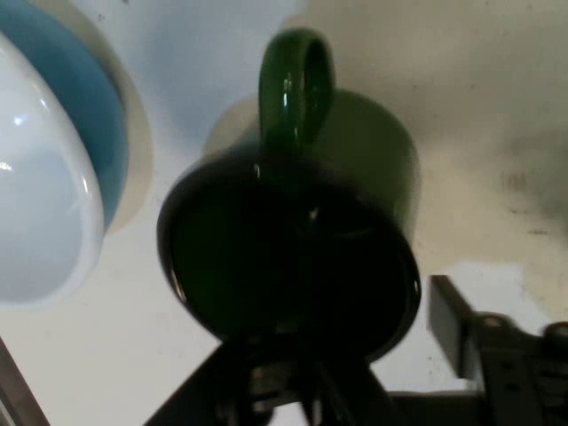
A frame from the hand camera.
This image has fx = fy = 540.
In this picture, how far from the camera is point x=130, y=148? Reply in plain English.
It's 26.6 centimetres away.
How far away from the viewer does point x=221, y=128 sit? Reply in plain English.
24.5 centimetres, roughly.
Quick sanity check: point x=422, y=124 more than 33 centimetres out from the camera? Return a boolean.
false
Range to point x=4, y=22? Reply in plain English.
Around 21.8 centimetres.
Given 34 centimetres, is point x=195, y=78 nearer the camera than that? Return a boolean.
true
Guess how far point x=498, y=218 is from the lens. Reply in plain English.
It's roughly 22.9 centimetres from the lens.
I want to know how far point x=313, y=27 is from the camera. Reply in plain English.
20.8 centimetres, roughly.
